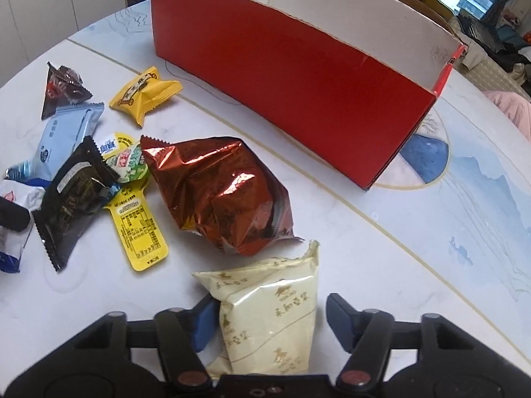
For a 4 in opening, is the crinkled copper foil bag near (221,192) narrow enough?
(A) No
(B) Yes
(B) Yes
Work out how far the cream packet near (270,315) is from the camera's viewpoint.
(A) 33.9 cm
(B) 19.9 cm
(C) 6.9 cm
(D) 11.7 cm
(D) 11.7 cm
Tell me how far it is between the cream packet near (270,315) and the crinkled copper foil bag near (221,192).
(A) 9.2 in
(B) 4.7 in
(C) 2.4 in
(C) 2.4 in
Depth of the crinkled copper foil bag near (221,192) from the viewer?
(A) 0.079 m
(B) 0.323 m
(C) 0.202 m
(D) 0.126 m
(D) 0.126 m
